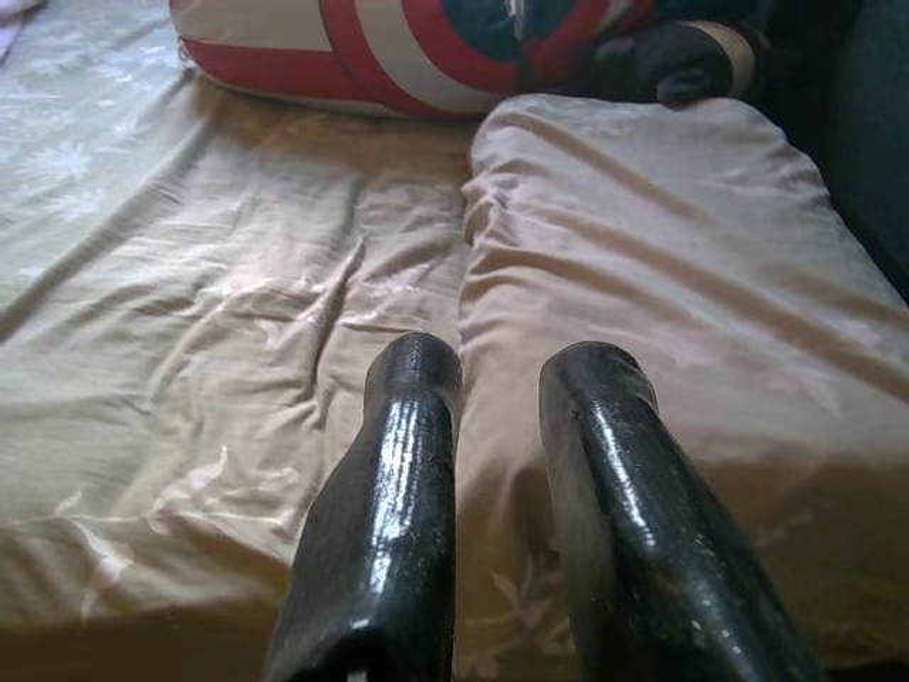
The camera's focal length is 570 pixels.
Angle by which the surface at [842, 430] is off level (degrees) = 7
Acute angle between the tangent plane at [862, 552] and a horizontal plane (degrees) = 72
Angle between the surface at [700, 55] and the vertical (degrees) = 60
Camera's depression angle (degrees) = 47
